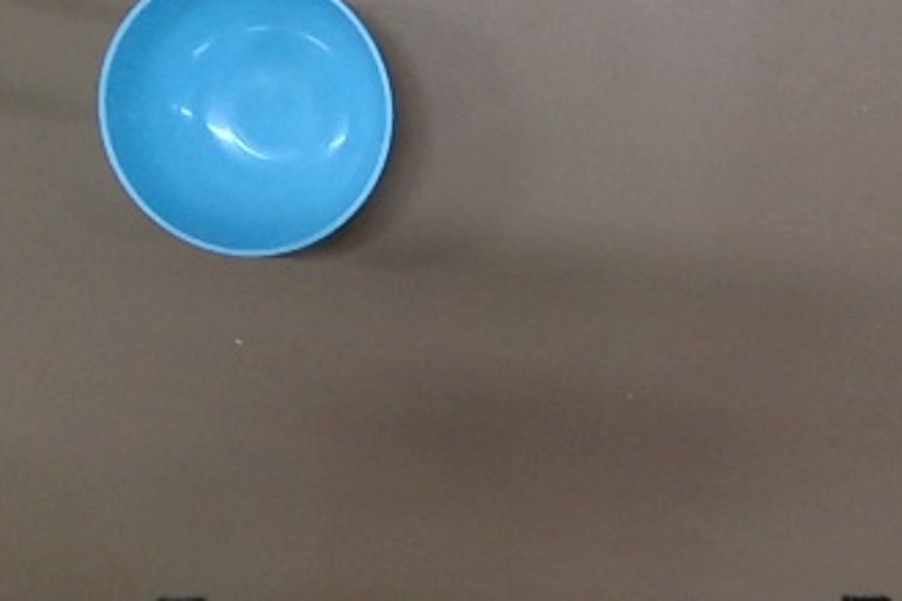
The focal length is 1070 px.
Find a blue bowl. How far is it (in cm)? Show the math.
Location: (242, 80)
Edge pixels: (100, 108), (390, 108)
Size in pixels = 390 - 100 = 290 px
True size ≈ 13.4 cm
Distance from the camera = focal length × true size / size in pixels = 1070 × 13.4 / 290 = 49.4 cm
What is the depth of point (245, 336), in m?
0.557
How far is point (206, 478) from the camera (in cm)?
56.7
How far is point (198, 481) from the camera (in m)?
0.567
